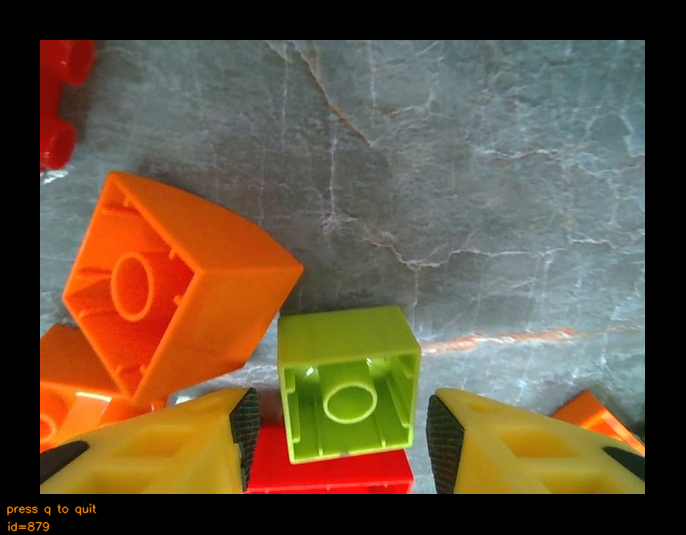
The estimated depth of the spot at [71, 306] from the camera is 7.6 cm.
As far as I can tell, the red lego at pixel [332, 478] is 9.8 cm from the camera.
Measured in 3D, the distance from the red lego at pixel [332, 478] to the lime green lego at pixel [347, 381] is 3.3 cm.
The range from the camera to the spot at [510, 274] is 10.4 cm.
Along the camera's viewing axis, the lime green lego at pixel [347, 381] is 8.5 cm out.
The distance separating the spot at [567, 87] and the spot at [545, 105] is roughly 0.6 cm.
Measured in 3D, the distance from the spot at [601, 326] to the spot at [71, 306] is 14.6 cm.
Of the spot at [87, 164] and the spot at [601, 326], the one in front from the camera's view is the spot at [87, 164].
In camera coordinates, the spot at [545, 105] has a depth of 8.5 cm.
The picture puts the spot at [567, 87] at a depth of 8.4 cm.
